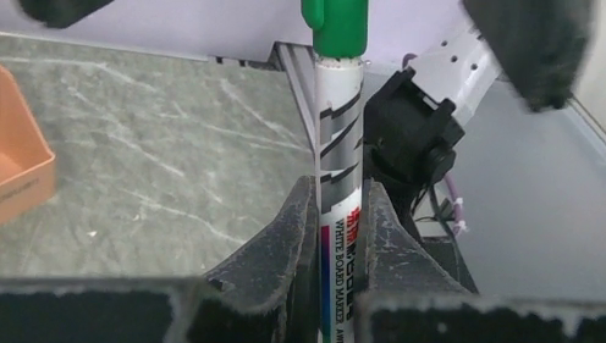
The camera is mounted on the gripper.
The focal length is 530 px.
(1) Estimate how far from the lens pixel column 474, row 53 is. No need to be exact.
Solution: The camera is 42 centimeters from pixel column 474, row 53.
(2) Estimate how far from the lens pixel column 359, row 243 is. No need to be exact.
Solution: The camera is 10 centimeters from pixel column 359, row 243.
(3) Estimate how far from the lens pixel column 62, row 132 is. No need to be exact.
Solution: The camera is 50 centimeters from pixel column 62, row 132.
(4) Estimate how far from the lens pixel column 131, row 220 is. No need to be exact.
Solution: The camera is 46 centimeters from pixel column 131, row 220.
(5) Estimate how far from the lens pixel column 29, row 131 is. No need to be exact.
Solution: The camera is 43 centimeters from pixel column 29, row 131.
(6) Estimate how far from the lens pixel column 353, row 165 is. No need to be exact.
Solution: The camera is 11 centimeters from pixel column 353, row 165.
